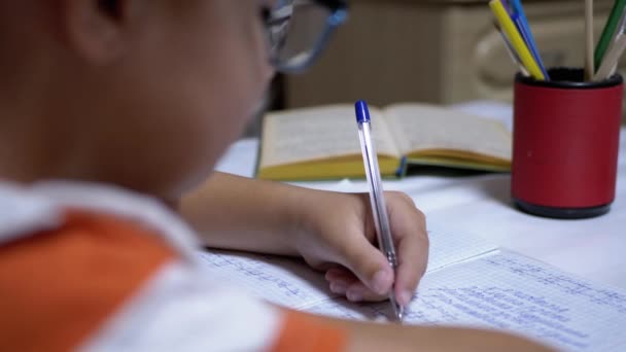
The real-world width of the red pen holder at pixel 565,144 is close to 8 centimetres.
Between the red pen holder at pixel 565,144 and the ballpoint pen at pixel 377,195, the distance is 17 centimetres.
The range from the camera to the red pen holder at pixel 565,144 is 83 centimetres.
